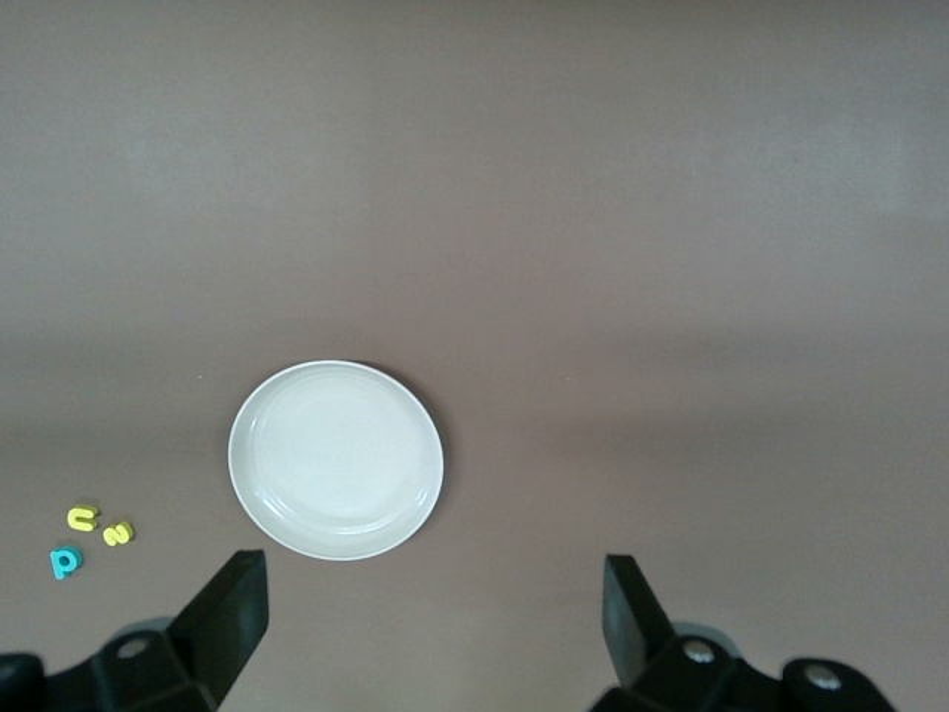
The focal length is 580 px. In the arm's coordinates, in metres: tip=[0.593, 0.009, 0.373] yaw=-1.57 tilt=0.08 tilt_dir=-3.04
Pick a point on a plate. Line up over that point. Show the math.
Plate: pixel (334, 448)
Where the gripper would land: (458, 344)
Offset right in the picture: about -0.121 m
Offset up in the picture: about -0.099 m
Picture right, in the arm's axes = (cos(yaw), sin(yaw)) = (cos(-1.57), sin(-1.57)) = (0.001, -1.000)
Picture up, in the arm's axes = (-sin(yaw), cos(yaw)) = (1.000, 0.001)
Move = offset right * picture right + offset up * picture up = -0.121 * (0.001, -1.000) + (-0.099) * (1.000, 0.001) = (-0.099, 0.121) m
Goal = tip + move = (0.593, 0.009) + (-0.099, 0.121) = (0.494, 0.130) m
Length of the move = sqrt((-0.099)^2 + 0.121^2) = 0.156 m
Already lined up (within 0.02 m)? 0.156 >= 0.02, so no
